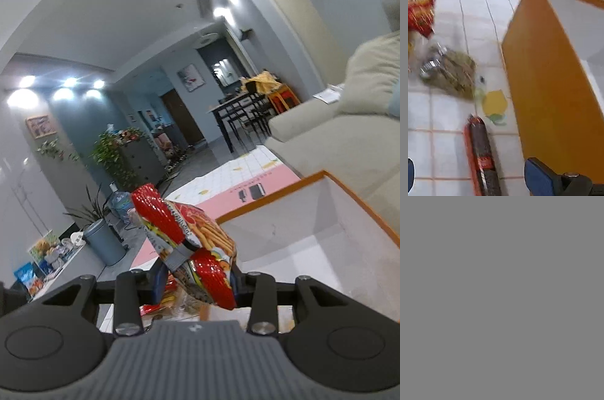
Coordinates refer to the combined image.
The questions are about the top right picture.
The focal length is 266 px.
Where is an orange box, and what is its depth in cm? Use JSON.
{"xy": [556, 90], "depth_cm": 22.3}
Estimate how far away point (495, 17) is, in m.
0.41
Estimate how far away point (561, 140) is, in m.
0.21
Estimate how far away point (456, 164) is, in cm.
24.3
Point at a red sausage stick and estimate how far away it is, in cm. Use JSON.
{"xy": [483, 165], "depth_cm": 23.0}
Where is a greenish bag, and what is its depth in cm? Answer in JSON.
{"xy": [450, 72], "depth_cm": 28.1}
